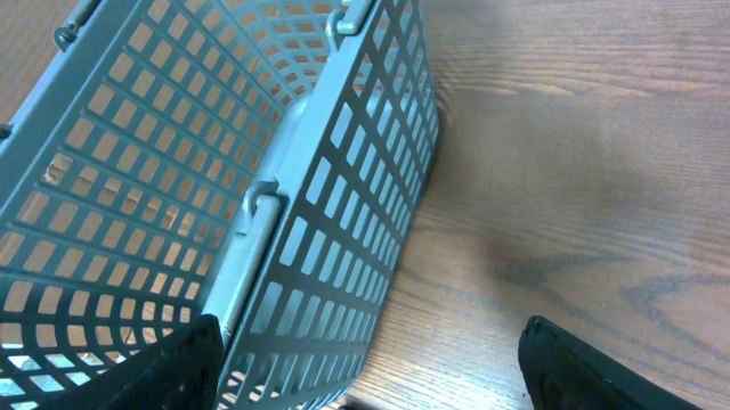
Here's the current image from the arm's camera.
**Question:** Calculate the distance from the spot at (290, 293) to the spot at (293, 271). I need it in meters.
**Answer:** Approx. 0.011 m.

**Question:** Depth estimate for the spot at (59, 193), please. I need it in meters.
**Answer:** Approx. 0.308 m.

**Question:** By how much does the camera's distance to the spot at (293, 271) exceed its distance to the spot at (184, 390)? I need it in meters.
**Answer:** Approx. 0.098 m.

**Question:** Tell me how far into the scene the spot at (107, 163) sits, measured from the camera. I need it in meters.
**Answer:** Approx. 0.334 m.

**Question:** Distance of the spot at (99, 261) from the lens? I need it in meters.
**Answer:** Approx. 0.344 m.

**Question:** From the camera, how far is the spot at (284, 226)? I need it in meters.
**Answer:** Approx. 0.151 m.

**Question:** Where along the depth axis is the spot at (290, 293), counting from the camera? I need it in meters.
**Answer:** Approx. 0.181 m.

